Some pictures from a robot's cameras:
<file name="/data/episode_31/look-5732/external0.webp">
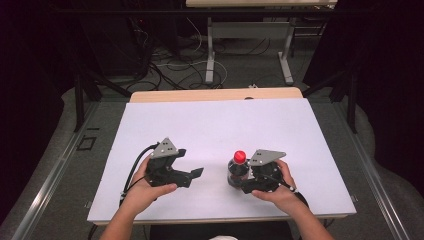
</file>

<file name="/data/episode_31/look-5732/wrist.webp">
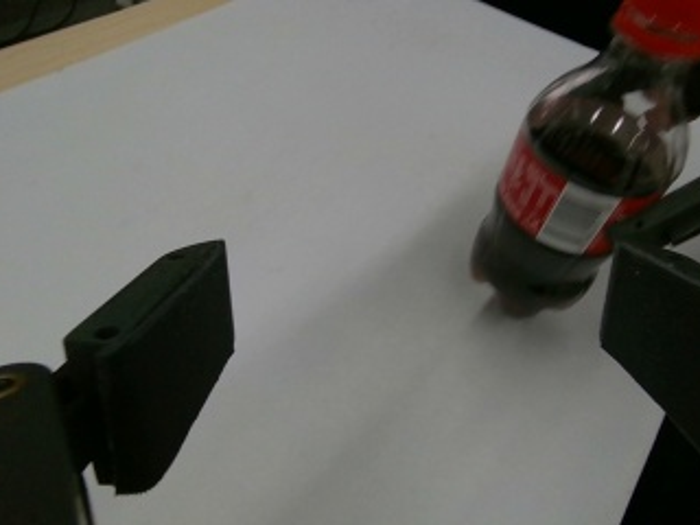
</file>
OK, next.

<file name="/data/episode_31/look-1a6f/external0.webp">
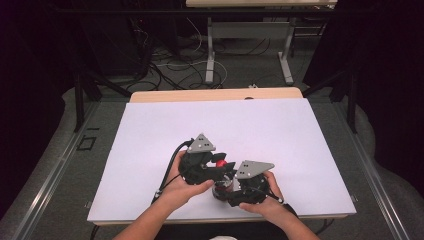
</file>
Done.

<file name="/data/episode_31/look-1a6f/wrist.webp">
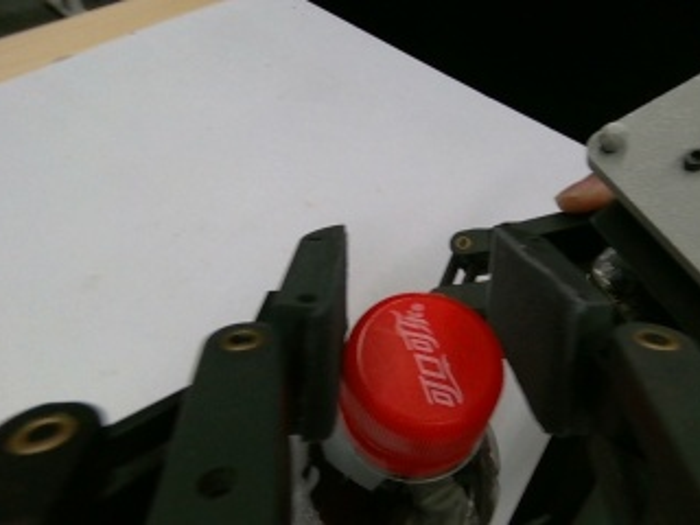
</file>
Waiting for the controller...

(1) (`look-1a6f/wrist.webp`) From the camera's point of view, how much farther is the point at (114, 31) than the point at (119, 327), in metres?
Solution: 0.185
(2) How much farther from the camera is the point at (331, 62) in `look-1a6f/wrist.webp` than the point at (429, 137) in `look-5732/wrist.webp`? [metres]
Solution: 0.110
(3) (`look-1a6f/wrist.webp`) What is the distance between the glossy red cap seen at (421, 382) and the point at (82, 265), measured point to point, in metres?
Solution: 0.287
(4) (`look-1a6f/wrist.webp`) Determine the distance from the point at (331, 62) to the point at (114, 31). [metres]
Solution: 0.209
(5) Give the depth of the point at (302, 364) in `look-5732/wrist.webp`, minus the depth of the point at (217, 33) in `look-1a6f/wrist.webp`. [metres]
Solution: -0.232
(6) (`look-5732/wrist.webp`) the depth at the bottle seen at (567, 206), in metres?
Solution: 0.176
